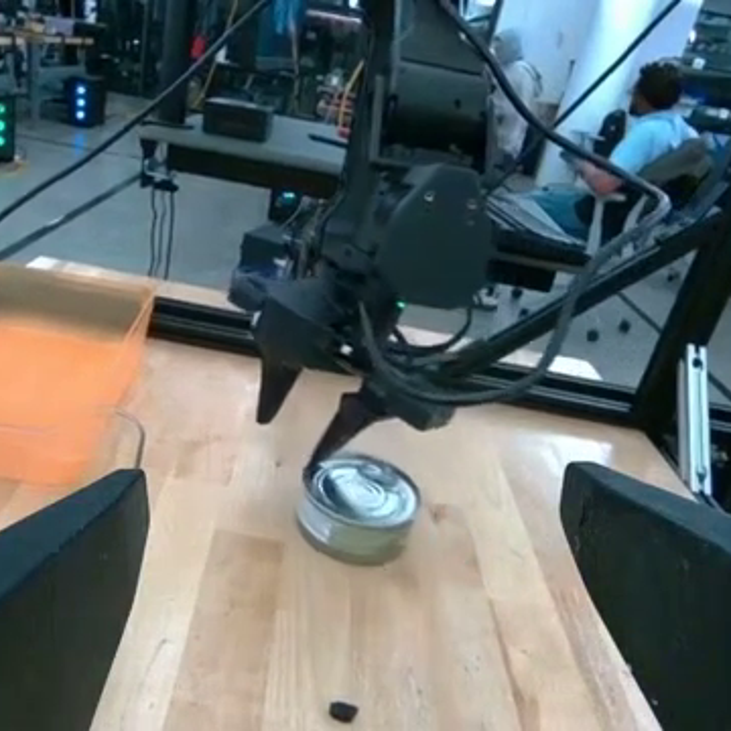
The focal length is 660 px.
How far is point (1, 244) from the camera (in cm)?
315.2
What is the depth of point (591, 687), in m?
0.385
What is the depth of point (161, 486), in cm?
48.3
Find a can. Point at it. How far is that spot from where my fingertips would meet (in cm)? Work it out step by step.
Where the fingertips would meet: at (352, 487), depth ~ 11.0 cm
Can: at (356, 514), depth ~ 44.5 cm
Ahead = object depth - fingertip depth = 44.5 - 11.0 = 33.5 cm
Right of the fingertips ~ 3.4 cm
Down from the fingertips ~ 7.7 cm
Straight-line distance = sqrt(ahead**2 + right**2 + down**2) = sqrt(33.5**2 + 3.4**2 + 7.7**2) = 34.5 cm
